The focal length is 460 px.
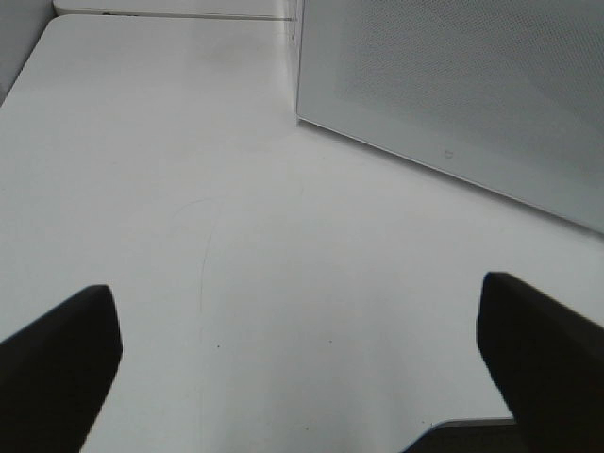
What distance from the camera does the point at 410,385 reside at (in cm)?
35.9

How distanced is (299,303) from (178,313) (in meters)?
0.102

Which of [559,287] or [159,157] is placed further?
[159,157]

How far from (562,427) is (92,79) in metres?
0.634

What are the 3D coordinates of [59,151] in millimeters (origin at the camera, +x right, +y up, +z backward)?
(-263, 60, -514)

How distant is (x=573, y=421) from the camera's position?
0.282ft

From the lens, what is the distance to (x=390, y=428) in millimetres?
339

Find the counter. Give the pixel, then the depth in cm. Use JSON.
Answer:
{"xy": [188, 189], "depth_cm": 48.3}

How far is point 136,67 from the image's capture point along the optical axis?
62.2 cm

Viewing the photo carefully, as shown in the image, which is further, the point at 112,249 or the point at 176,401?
the point at 112,249

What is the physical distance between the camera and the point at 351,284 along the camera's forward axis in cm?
41.4

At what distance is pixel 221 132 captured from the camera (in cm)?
54.1

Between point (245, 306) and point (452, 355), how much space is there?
173 millimetres

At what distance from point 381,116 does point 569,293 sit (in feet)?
0.765

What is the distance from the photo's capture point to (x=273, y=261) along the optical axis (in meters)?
0.428

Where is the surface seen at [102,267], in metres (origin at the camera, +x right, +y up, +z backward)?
(-0.177, -0.055, -0.419)

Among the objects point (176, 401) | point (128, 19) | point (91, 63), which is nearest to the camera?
point (176, 401)

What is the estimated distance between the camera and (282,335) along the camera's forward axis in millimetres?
382
